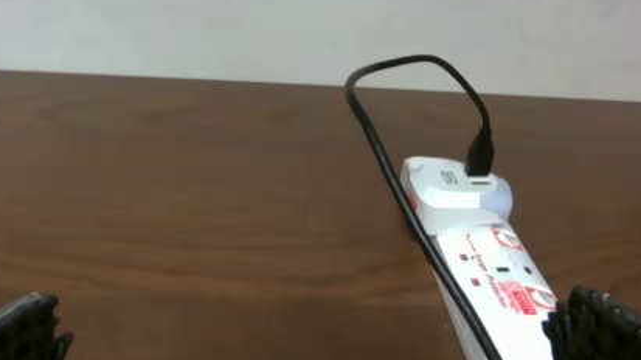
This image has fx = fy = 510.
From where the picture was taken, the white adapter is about 0.346 m away.
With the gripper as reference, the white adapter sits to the right.
